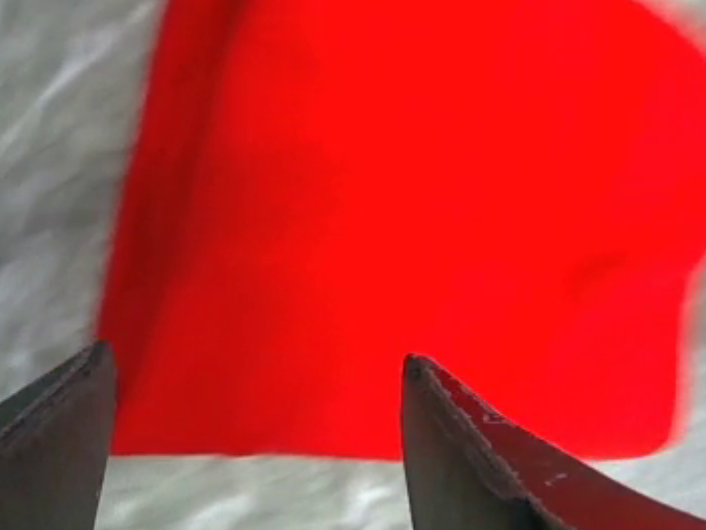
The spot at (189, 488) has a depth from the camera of 25.6 cm.
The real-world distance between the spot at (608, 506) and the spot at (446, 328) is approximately 20.8 cm.
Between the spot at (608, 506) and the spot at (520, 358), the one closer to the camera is the spot at (608, 506).
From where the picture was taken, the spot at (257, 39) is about 22.2 cm away.
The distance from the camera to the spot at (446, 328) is 28.9 cm.
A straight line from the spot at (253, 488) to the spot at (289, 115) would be 13.2 cm long.
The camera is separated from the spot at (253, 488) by 27.5 cm.
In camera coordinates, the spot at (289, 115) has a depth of 23.0 cm.
